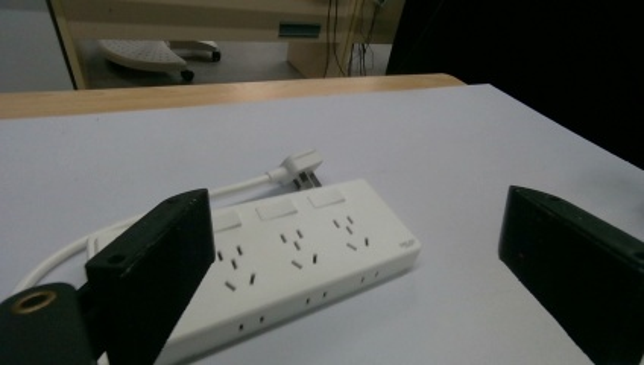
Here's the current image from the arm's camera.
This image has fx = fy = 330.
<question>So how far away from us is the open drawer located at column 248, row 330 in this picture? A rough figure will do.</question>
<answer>I can't spot any open drawer.</answer>
<question>Depth reading at the spot at pixel column 342, row 119? A rough figure will do.</question>
<answer>Around 43 cm</answer>
